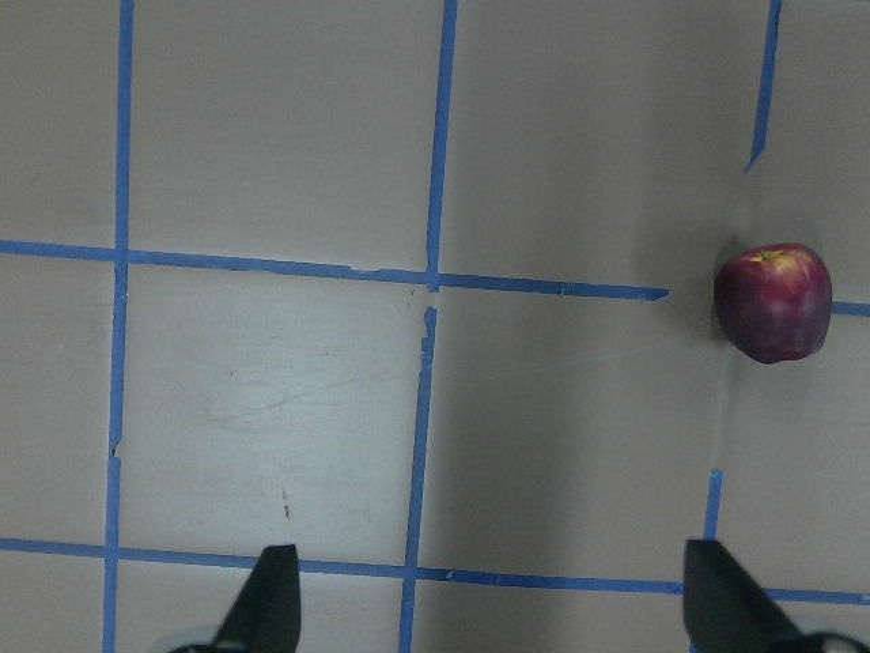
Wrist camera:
For the apple @ (x=771, y=291), give the up-or-down offset from the gripper's boresight in the wrist image. Measure in cm. Use a full sentence.
In tool coordinates, the vertical delta from the gripper's pointing axis to the apple @ (x=771, y=291) is 5.2 centimetres up.
Could you work out how far sideways the hand must move to line up with the apple @ (x=771, y=291)? Measure in cm. Use a full sentence.
Centering the tool tip on the apple @ (x=771, y=291) calls for a sideways translation of 21.3 centimetres right.
Robot, how far forward along the tool axis is the apple @ (x=771, y=291) from your fingertips? Measure in cm. Use a full sentence.
The apple @ (x=771, y=291) lies ahead of the gripper tips, along the gripper axis, by 28.1 centimetres.
